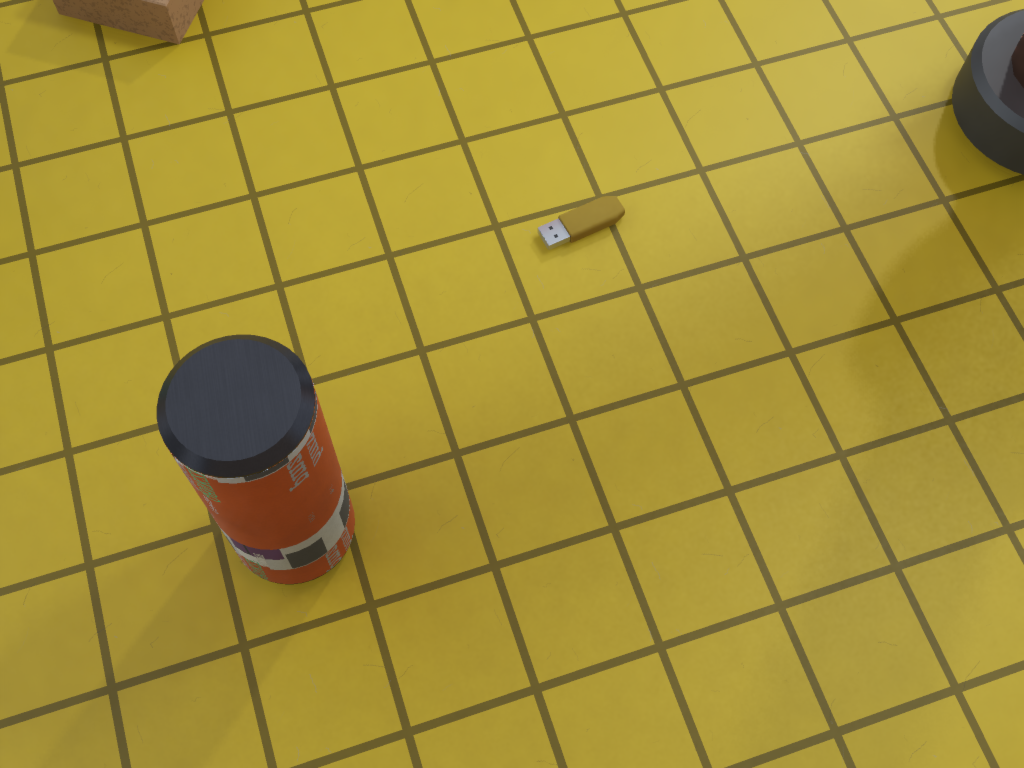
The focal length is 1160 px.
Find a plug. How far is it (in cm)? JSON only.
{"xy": [582, 221], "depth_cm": 57.1}
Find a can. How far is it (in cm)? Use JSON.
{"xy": [259, 455], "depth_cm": 38.0}
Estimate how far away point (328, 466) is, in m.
0.429
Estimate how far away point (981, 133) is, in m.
0.590
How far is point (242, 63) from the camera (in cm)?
62.1
